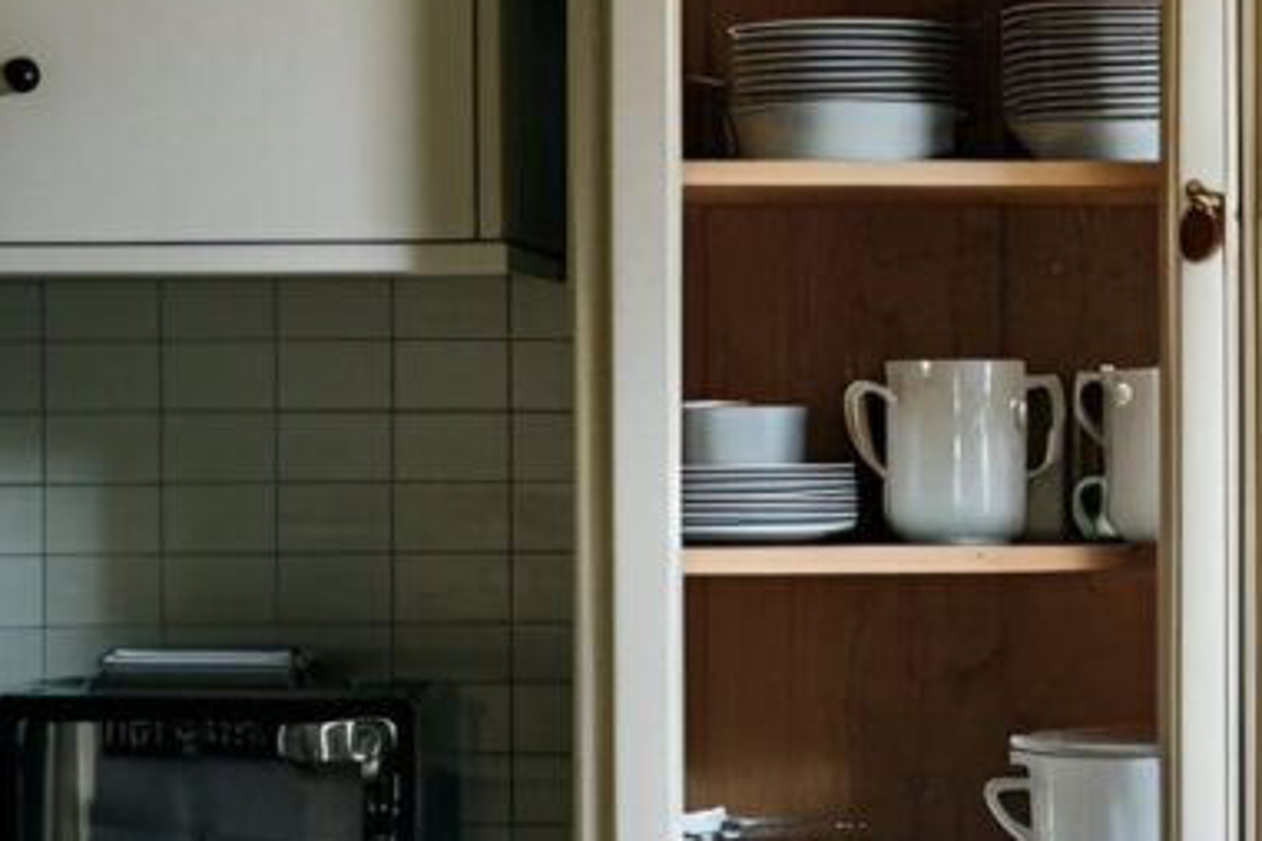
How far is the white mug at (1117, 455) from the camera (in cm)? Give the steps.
Endpoints: (1117, 366), (1117, 544)
Actual span ~ 12.3 cm
Span in the image = 544 - 366 = 178 px
Focal length ~ 3250 px
Depth = focal length * actual span / span in the image = 3250 * 12.3 / 178 = 224.6 cm
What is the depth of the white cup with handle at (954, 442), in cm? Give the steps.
Endpoints: (846, 433), (1065, 433)
Actual span ~ 15.4 cm
Span in the image = 1065 - 846 = 219 px
Depth = focal length * actual span / span in the image = 3250 * 15.4 / 219 = 228.5 cm
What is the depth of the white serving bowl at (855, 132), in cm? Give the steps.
Endpoints: (733, 131), (953, 131)
Actual span ~ 15.3 cm
Span in the image = 953 - 733 = 220 px
Depth = focal length * actual span / span in the image = 3250 * 15.3 / 220 = 226.0 cm
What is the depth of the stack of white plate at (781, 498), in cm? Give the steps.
Endpoints: (680, 508), (862, 500)
Actual span ~ 12.8 cm
Span in the image = sqrt((862 - 680)**2 + (508 - 500)**2) = 182 px
Depth = focal length * actual span / span in the image = 3250 * 12.8 / 182 = 228.6 cm
